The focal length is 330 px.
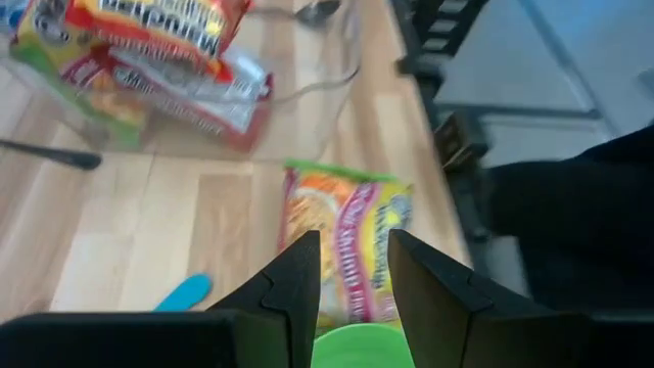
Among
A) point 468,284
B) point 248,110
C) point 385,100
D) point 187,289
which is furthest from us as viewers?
point 385,100

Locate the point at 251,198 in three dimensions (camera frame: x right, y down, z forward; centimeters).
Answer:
(-6.8, 1.0, 29.3)

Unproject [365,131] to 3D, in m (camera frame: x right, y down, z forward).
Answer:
(0.039, -0.059, 0.353)

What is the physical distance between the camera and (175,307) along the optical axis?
236 millimetres

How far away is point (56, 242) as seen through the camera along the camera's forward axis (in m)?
0.250

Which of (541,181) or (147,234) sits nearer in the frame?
(147,234)

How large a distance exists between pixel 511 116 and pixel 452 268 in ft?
5.777

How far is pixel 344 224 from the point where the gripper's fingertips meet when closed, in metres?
0.135

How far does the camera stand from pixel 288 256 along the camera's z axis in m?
0.084

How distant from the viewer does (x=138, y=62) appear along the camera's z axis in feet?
0.870

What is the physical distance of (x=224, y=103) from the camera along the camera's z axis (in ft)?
0.950

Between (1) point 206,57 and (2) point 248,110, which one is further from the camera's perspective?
(2) point 248,110

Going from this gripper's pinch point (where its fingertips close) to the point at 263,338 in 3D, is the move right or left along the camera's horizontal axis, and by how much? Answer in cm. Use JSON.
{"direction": "left", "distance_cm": 1.9}

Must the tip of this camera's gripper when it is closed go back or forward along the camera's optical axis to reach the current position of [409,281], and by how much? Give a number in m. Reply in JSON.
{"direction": "back", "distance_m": 0.022}

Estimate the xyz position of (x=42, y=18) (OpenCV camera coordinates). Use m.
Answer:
(-0.199, -0.117, 0.228)

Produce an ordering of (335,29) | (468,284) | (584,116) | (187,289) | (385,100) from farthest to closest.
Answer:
1. (584,116)
2. (335,29)
3. (385,100)
4. (187,289)
5. (468,284)

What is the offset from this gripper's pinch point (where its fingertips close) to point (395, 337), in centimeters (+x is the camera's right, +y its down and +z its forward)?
(3.2, 7.6, 9.9)

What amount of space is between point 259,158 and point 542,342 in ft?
0.959

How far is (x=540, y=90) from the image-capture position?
1.721m

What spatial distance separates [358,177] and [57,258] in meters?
0.238

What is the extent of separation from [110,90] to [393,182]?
0.811 feet

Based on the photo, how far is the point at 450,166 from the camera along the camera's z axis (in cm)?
31.8

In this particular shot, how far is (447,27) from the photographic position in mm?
657

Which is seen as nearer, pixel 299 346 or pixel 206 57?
pixel 299 346

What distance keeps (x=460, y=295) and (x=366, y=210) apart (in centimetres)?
19.2

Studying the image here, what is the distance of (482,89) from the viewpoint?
1649 millimetres

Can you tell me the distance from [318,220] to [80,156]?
220 millimetres
